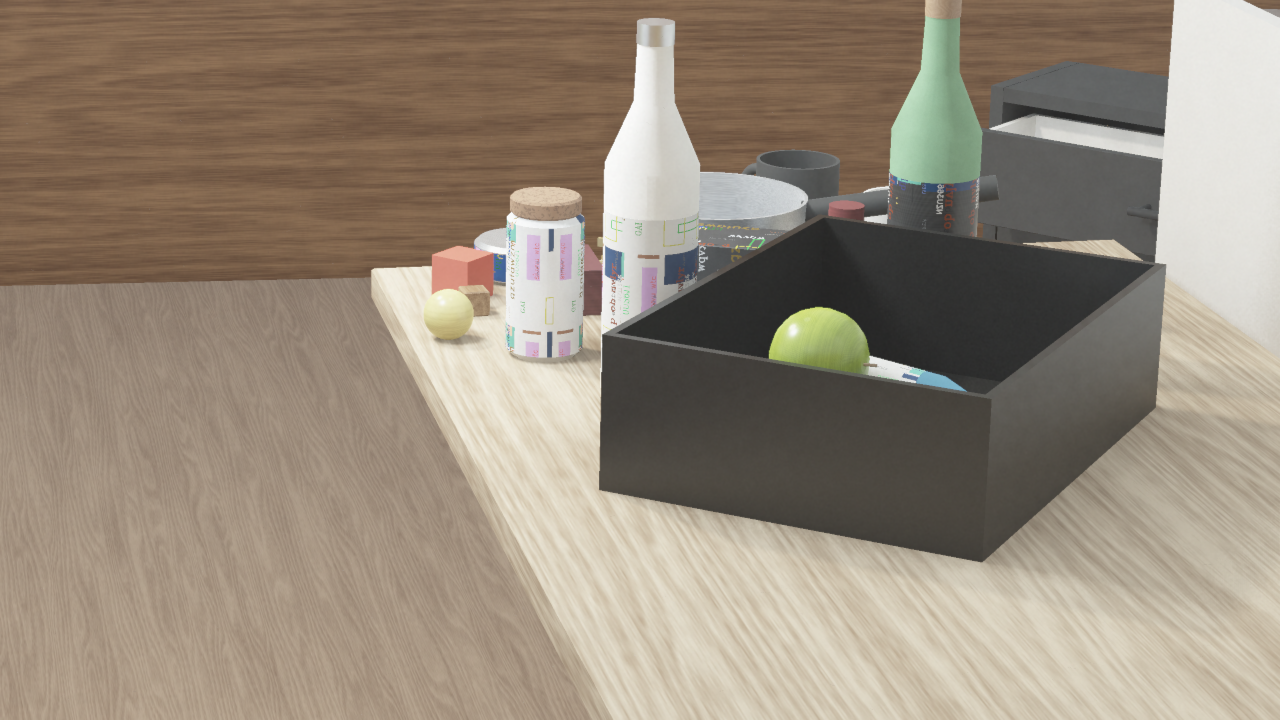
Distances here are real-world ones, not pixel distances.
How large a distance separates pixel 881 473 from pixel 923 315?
1.349 ft

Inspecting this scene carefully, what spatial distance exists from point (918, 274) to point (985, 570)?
46.6 cm

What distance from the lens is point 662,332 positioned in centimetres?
237.2

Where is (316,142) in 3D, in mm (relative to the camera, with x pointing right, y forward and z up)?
(-565, 5526, 380)

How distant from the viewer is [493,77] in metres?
5.543

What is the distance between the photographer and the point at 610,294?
2524mm

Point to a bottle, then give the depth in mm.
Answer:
[649,190], 2482 mm

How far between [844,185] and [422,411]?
3.750 feet

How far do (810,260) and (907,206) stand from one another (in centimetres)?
9.7

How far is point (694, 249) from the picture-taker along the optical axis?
8.268ft

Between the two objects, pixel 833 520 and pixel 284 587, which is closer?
pixel 833 520

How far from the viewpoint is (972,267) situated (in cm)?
258.1

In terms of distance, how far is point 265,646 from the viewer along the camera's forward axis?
398.7 cm

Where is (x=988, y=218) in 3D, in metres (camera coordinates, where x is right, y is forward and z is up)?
(0.423, 3.840, 0.172)

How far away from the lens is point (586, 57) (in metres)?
5.559

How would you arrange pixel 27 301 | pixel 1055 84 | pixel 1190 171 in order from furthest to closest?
pixel 27 301, pixel 1055 84, pixel 1190 171

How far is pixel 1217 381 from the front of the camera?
8.596 feet

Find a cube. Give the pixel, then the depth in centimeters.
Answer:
[477, 299], 274.5 centimeters

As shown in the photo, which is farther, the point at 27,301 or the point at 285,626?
the point at 27,301
